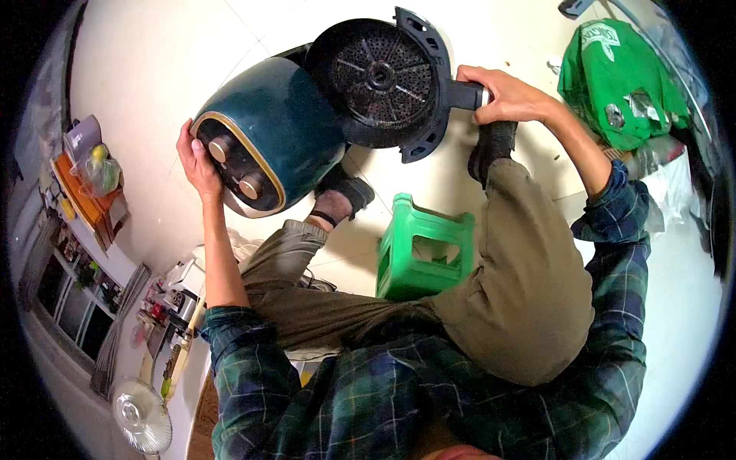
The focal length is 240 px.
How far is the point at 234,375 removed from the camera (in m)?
0.200

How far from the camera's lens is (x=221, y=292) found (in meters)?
0.296

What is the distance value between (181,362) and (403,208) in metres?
1.323

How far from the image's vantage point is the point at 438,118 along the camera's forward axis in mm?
290

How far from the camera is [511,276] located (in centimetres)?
15.3

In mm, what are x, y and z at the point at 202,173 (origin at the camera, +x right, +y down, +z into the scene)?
(-261, -79, 297)

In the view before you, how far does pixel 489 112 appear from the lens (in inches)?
8.98

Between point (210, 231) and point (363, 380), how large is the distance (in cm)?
31.3

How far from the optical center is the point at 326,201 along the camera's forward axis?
585mm

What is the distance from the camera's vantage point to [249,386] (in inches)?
7.61

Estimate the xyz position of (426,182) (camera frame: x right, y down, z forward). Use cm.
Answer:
(17.0, -12.5, 69.0)

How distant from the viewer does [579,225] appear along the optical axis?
23.6 cm

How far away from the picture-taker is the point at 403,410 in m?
0.166

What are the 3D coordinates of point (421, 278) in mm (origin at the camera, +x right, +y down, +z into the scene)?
(124, 131, 542)
